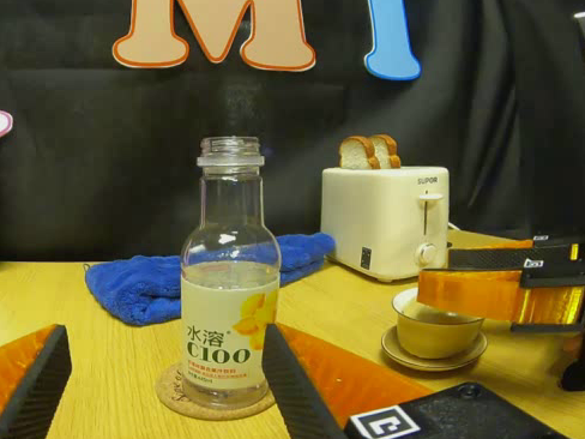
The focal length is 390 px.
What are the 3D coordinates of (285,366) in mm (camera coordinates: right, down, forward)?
(1, 60, 131)

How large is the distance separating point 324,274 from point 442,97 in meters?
0.568

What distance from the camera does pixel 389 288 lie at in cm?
48.6

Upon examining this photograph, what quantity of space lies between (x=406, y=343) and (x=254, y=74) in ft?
1.685

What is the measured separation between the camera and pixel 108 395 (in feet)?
0.749

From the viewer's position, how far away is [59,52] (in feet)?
1.435

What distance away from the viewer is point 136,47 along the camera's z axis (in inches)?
19.18

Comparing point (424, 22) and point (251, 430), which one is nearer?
point (251, 430)

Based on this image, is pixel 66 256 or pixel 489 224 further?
pixel 489 224

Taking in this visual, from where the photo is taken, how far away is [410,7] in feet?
2.433

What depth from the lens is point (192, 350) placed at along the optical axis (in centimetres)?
22.0

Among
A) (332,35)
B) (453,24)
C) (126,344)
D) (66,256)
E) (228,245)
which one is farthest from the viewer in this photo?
(453,24)

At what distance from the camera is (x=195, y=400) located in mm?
228

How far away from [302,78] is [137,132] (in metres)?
0.310

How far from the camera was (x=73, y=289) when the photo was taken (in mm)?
417

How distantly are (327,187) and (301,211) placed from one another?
3.73 inches

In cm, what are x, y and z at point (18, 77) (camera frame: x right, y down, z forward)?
(-39.2, -23.4, 41.8)
